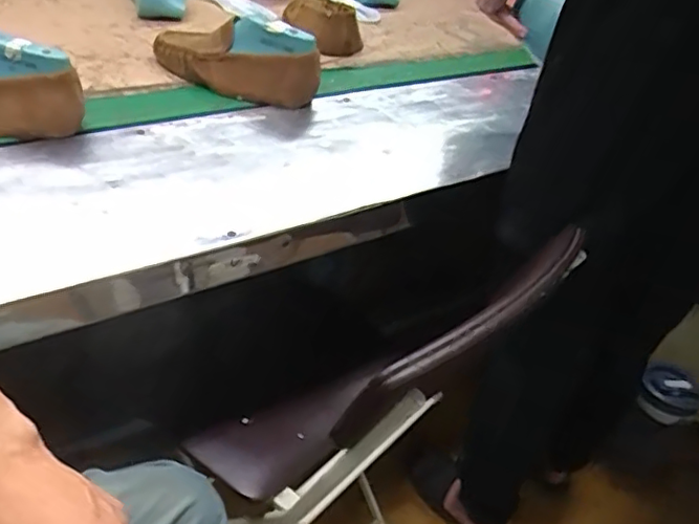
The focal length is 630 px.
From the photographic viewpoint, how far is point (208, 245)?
0.68m

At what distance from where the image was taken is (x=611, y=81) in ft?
2.25

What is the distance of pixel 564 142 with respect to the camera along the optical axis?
0.83 meters

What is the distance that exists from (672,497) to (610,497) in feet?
0.43

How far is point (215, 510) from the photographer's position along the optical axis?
59.5 centimetres

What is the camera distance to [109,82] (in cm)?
94.2

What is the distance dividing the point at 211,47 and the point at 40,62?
0.28 m

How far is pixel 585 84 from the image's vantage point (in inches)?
28.43

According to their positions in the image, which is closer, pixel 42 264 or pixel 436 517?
pixel 42 264

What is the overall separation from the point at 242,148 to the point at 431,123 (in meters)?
0.32

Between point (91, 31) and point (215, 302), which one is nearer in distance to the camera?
point (91, 31)

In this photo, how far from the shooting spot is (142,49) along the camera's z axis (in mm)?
1066

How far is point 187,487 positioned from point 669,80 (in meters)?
0.60

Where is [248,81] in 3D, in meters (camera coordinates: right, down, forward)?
(-0.155, -0.276, 0.964)

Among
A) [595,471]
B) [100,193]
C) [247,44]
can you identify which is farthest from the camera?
[595,471]

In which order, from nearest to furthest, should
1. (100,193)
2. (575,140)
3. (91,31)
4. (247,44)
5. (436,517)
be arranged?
(100,193) → (575,140) → (247,44) → (91,31) → (436,517)

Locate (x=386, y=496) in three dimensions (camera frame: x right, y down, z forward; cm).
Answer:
(7.3, 47.6, 127.0)

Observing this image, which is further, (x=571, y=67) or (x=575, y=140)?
(x=575, y=140)

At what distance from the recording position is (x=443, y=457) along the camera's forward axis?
127.7 centimetres

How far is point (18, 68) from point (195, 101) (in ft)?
0.84

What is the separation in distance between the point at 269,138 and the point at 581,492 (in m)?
1.05

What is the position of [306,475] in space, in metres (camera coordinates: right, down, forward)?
(-0.058, 0.286, 0.829)

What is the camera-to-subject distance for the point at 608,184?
85.3 centimetres
